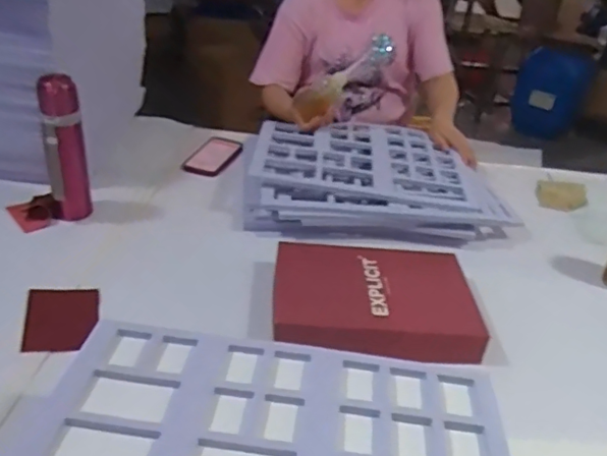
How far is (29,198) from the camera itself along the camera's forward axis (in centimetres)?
108.4

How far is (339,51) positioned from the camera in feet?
5.412

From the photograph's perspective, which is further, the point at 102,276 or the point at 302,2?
the point at 302,2

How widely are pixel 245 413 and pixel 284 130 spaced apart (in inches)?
34.70

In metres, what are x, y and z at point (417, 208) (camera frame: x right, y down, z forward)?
(0.217, -0.038, 1.134)

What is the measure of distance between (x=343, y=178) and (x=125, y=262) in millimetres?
479

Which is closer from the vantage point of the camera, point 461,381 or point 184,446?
point 184,446

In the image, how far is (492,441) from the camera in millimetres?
556

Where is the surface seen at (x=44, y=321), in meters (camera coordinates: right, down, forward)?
(-0.393, 0.141, 0.879)

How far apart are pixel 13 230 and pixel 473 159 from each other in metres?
0.962

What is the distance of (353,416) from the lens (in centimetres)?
56.3

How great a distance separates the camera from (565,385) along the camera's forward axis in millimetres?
845

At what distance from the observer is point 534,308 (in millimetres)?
947

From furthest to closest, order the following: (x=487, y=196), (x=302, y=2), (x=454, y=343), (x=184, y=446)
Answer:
(x=302, y=2) → (x=487, y=196) → (x=454, y=343) → (x=184, y=446)

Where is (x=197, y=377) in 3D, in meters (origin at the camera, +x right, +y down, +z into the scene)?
(-0.108, 0.151, 0.587)

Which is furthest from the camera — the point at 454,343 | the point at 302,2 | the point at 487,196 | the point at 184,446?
the point at 302,2

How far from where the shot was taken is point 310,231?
111.8cm

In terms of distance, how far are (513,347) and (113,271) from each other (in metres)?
0.786

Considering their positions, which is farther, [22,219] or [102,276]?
[102,276]

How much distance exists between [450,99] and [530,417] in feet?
3.219

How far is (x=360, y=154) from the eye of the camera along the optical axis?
50.65 inches

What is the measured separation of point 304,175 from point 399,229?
21.6 centimetres

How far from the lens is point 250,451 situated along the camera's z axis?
516 mm
